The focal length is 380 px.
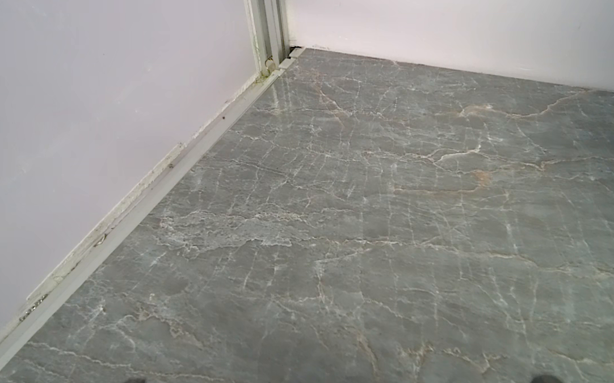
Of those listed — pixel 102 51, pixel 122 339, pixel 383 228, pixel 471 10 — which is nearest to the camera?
pixel 122 339

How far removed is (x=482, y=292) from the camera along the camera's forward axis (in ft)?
0.710

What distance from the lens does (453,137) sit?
0.317 m

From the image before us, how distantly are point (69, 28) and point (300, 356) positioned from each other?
26.0 centimetres

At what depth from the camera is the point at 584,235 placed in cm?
23.5

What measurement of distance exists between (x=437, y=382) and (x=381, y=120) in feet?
0.709

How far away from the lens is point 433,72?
39.6 cm

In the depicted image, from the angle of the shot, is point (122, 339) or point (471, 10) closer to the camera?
point (122, 339)

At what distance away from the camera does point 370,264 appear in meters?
0.238

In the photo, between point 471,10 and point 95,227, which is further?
point 471,10

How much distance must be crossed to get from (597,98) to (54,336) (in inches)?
17.89

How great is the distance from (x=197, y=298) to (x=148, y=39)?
22.2cm

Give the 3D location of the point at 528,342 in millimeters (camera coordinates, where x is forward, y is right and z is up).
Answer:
(194, 116, -74)

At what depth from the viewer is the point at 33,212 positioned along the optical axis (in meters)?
0.282

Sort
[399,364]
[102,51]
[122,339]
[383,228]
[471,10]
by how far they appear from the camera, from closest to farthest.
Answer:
[399,364] → [122,339] → [383,228] → [102,51] → [471,10]

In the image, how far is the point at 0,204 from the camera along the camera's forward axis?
0.864 feet

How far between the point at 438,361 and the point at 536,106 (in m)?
0.255

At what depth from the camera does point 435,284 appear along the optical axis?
223 millimetres

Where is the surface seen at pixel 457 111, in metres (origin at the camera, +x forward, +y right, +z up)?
(0.342, 0.140, 0.068)

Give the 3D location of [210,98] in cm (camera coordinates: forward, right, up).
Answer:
(42.4, -10.2, 9.5)

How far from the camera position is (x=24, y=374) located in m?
0.212

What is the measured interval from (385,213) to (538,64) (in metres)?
0.264

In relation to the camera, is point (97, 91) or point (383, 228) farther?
point (97, 91)
